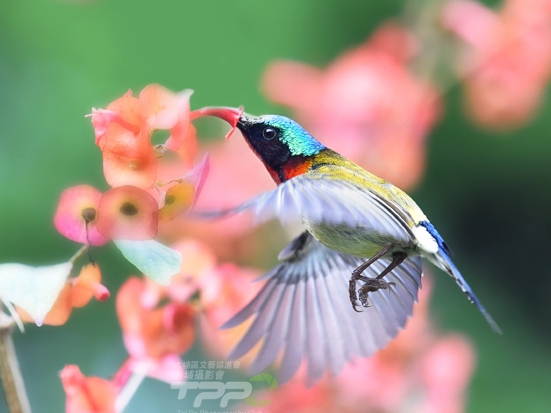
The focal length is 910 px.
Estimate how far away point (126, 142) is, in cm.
20.2
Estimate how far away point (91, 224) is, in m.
0.206
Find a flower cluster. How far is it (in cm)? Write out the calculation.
Position in the image: (135, 170)
Endpoints: (92, 243), (184, 90)
Size in pixels = sqrt((184 - 92)^2 + (243 - 90)^2) = 179 px
True size: about 4.0 cm
Distance = focal length * true size / size in pixels = 910 * 4.0 / 179 = 20.3 cm
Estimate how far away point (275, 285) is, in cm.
27.7
